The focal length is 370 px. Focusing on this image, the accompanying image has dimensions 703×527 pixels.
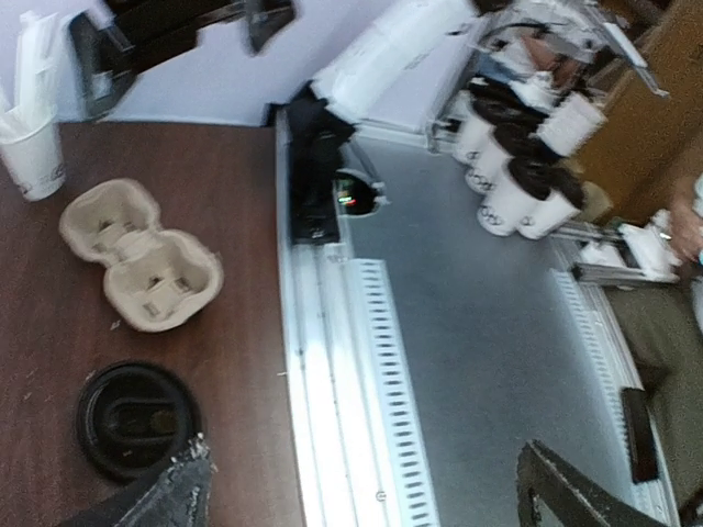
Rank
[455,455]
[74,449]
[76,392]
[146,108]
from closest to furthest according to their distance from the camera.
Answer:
[74,449], [76,392], [455,455], [146,108]

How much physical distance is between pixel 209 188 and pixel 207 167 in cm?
4.3

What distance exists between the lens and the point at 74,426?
0.254m

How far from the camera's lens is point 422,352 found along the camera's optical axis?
16.02 inches

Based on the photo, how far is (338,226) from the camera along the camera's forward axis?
46.9 cm

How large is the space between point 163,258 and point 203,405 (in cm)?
15.7

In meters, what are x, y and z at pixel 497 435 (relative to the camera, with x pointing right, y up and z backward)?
(0.153, -0.182, -0.372)

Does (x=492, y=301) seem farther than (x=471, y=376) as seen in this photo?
Yes

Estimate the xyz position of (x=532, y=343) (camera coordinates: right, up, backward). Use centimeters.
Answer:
(23.2, -9.3, -46.1)

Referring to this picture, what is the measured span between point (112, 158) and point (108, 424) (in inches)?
16.11

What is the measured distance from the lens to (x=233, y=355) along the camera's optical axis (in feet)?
1.138

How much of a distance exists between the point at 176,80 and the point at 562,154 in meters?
0.657

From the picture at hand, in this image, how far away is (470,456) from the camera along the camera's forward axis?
1.151 feet

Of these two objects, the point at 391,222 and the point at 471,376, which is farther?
the point at 391,222

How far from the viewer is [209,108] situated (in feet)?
1.838

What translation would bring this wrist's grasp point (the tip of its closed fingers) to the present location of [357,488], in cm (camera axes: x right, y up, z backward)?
(-0.5, -14.6, -21.3)

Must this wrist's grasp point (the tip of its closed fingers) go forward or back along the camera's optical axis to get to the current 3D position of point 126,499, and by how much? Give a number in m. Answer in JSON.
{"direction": "back", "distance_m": 0.035}

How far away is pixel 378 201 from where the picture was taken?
0.526 meters

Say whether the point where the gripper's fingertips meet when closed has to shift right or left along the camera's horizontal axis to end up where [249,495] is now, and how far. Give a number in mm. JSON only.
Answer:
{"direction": "left", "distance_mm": 100}

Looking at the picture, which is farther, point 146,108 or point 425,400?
point 146,108

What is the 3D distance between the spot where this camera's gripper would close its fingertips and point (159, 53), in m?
0.255

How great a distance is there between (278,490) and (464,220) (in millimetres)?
455

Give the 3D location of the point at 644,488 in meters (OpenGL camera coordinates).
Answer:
(0.417, -0.315, -0.372)

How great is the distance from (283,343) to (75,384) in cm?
22.4

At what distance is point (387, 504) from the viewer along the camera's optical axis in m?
0.303

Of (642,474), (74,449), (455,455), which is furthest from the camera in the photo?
(642,474)

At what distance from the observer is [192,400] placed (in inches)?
8.43
